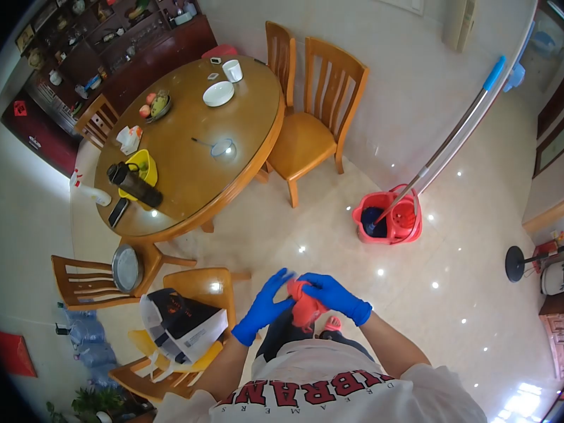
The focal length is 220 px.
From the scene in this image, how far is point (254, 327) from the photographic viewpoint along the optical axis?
419 mm

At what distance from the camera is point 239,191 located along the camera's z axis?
84.1 centimetres

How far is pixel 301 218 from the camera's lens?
147.3cm

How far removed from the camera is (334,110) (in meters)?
1.079

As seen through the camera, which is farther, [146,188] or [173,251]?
[173,251]

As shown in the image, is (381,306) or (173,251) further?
(173,251)

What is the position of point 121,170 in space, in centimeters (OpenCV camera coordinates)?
(-57.6, -13.9, 60.8)

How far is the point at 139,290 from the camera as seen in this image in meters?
1.068

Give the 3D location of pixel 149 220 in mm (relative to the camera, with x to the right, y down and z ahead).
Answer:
(-555, 41, 787)

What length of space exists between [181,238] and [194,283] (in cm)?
70.0

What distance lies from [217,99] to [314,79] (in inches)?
22.82

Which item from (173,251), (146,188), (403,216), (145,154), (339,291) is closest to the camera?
(339,291)

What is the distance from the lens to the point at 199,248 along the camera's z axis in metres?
1.579

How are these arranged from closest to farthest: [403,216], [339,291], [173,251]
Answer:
1. [339,291]
2. [403,216]
3. [173,251]

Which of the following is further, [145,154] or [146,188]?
[145,154]

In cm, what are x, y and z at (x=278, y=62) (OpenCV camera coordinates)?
(-4.1, -99.6, 121.3)

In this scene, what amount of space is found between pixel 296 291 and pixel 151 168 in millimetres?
777

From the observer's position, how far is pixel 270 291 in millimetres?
479

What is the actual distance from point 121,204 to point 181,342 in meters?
0.708

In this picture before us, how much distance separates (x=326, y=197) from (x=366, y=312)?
1.208 metres

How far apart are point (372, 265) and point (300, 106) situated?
1231 millimetres

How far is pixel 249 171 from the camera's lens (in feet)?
2.782

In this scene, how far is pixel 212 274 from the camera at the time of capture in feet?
3.326
